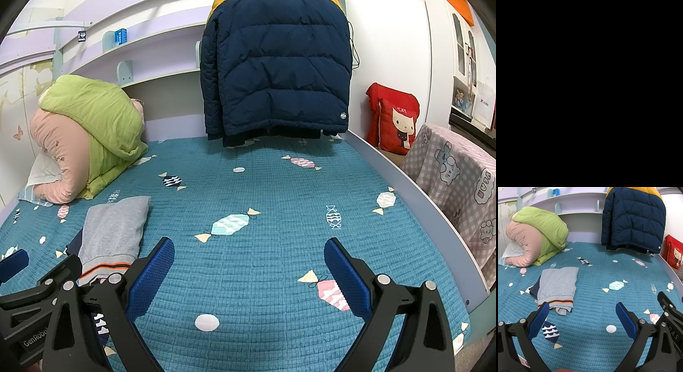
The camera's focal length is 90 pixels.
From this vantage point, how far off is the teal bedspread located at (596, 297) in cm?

42.7cm

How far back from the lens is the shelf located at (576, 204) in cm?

69.7cm

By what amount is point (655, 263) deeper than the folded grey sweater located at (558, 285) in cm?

31.9cm

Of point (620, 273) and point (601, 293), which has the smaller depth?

point (601, 293)

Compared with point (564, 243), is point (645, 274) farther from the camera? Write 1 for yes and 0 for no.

0

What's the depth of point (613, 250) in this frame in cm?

86.7cm

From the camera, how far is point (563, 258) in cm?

71.5cm

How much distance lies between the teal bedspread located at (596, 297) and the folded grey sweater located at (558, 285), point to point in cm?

20.2cm

